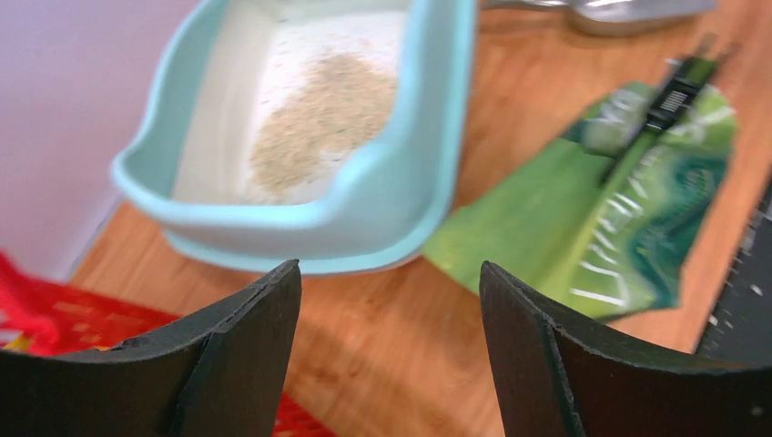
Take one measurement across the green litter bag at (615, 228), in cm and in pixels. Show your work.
Real size ≈ 12.9 cm
Edges: (549, 144), (675, 305)
Size in pixels = √((675 - 549)² + (305 - 144)²) = 204 px
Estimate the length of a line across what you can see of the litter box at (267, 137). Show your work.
Real size ≈ 30.8 cm
Edges: (137, 137), (462, 137)
Size in pixels = 462 - 137 = 325 px
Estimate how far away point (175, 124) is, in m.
0.431
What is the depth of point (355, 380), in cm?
41.1
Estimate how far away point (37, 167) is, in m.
0.514
